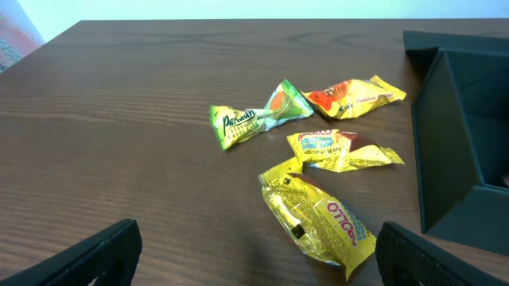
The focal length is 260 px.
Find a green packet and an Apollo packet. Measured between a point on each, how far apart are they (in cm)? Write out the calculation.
Green packet: pixel (237, 124), depth ≈ 29.3 cm
Apollo packet: pixel (352, 98), depth ≈ 31.1 cm
Gap in the image plane ≈ 14.2 cm
Depth gap = 31.1 - 29.3 = 1.8 cm
Distance = sqrt(gap in the image plane^2 + depth gap^2) = sqrt(14.2^2 + 1.8^2) = 14.3 cm
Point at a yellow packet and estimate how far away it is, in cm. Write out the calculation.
Pixel: (331, 235)
Opposite edges: (266, 172), (359, 264)
Size in the image = sqrt((359 - 266)^2 + (264 - 172)^2) = 131 px
True size ≈ 10.4 cm
Depth = focal length * true size / size in the image = 260 * 10.4 / 131 = 20.6 cm
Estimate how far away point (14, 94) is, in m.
0.419
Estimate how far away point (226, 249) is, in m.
0.224
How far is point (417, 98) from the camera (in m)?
0.318
